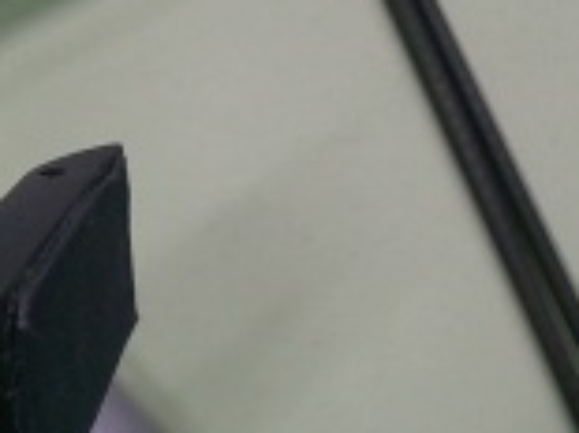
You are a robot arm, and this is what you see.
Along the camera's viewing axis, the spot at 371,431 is 15.9 cm out.
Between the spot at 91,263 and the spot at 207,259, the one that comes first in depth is the spot at 91,263.
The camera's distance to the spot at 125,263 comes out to 10.2 cm.
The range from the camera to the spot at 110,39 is 18.5 cm.
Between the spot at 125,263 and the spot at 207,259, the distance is 6.5 cm.
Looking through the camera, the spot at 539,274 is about 18.5 cm away.
